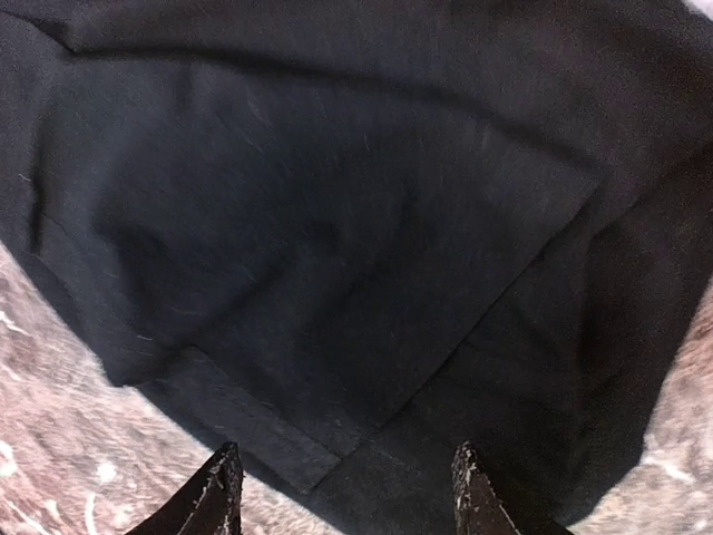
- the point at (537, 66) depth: 3.9 in.
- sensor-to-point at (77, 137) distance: 4.8 in.
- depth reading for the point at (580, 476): 4.2 in.
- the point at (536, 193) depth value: 3.9 in.
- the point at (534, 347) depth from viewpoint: 4.2 in.
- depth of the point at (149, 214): 4.4 in.
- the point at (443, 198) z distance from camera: 4.3 in.
